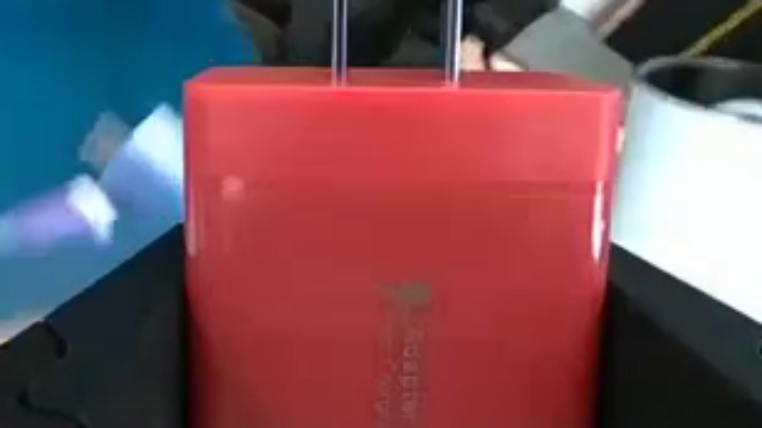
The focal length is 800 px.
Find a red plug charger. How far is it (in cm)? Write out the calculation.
Position in the image: (399, 189)
Edges: (189, 246), (607, 246)
Size in the image = 607 - 189 = 418 px
Physical size ~ 4.7 cm
Depth = focal length * physical size / size in the image = 800 * 4.7 / 418 = 9.0 cm
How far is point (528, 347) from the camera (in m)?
0.090
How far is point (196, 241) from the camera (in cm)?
9.1
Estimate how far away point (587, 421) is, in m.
0.093
